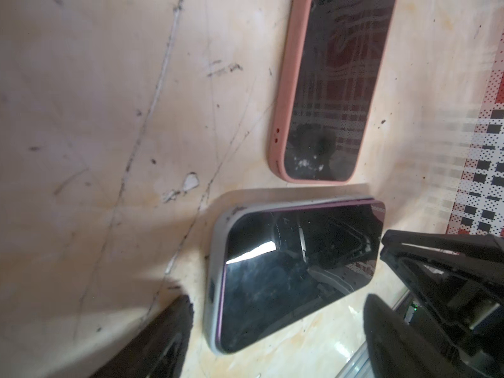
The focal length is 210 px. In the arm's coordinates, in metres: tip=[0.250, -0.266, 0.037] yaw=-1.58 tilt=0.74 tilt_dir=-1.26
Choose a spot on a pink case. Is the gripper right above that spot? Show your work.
Pink case: pixel (327, 92)
Going straight down, the gripper lands at: (253, 289)
Gap right in the picture ≈ 0.048 m
Gap up in the picture ≈ 0.090 m
Picture right, in the arm's axes = (cos(yaw), sin(yaw)) = (cos(-1.58), sin(-1.58)) = (-0.009, -1.000)
Picture up, in the arm's axes = (-sin(yaw), cos(yaw)) = (1.000, -0.009)
Move = gap right × picture right + gap up × picture up = 0.048 × (-0.009, -1.000) + 0.090 × (1.000, -0.009) = (0.090, -0.049) m
Target = tip + move = (0.250, -0.266) + (0.090, -0.049) = (0.340, -0.315) m
Length of the move = √(0.090² + (-0.049)²) = 0.102 m
Lined up (within 0.02 m)? 0.102 ≥ 0.02, so no
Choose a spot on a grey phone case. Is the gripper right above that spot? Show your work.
Grey phone case: pixel (217, 249)
Going straight down, the gripper lands at: (253, 289)
Gap right in the picture ≈ -0.015 m
Gap up in the picture ≈ 0.024 m
Picture right, in the arm's axes = (cos(yaw), sin(yaw)) = (cos(-1.58), sin(-1.58)) = (-0.009, -1.000)
Picture up, in the arm's axes = (-sin(yaw), cos(yaw)) = (1.000, -0.009)
Move = gap right × picture right + gap up × picture up = -0.015 × (-0.009, -1.000) + 0.024 × (1.000, -0.009) = (0.024, 0.015) m
Target = tip + move = (0.250, -0.266) + (0.024, 0.015) = (0.274, -0.251) m
Length of the move = √(0.024² + 0.015²) = 0.028 m
Lined up (within 0.02 m)? 0.028 ≥ 0.02, so no
